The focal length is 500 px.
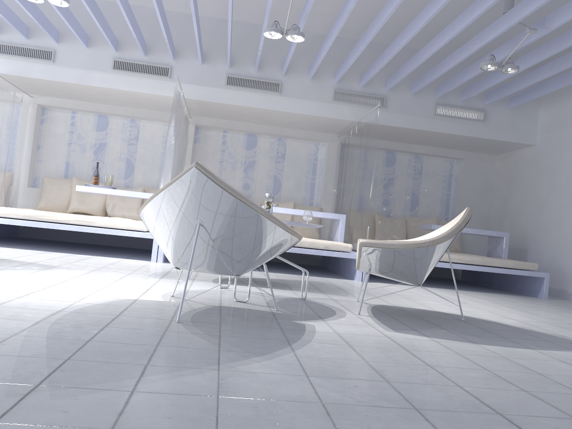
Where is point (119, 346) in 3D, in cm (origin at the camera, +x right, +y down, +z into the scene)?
(-60, 47, 177)

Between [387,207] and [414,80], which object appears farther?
[387,207]

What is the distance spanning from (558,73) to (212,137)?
484cm

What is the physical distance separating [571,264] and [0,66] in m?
7.24

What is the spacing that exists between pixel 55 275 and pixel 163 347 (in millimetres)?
1993

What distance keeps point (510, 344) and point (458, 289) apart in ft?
10.7

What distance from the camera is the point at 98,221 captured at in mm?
5125

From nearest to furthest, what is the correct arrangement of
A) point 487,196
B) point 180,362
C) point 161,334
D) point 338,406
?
point 338,406
point 180,362
point 161,334
point 487,196

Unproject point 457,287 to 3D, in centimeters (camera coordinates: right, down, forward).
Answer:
(211, 89, 607)

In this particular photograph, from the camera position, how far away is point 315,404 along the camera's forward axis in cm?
138

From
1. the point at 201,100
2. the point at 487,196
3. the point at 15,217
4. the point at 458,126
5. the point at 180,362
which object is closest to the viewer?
the point at 180,362

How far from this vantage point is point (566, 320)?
152 inches

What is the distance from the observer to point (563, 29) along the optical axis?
5.64 metres

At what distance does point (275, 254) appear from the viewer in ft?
8.76

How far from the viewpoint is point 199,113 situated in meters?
7.02

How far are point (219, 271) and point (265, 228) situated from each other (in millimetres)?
349

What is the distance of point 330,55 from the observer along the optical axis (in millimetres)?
6486

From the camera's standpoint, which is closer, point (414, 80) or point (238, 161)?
point (414, 80)

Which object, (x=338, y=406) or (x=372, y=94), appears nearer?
(x=338, y=406)

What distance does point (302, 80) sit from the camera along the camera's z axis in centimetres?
643

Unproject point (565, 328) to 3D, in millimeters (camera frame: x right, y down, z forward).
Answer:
(1924, 788, 3415)

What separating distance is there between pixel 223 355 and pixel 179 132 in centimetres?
417

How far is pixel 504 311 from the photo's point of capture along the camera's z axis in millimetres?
4027
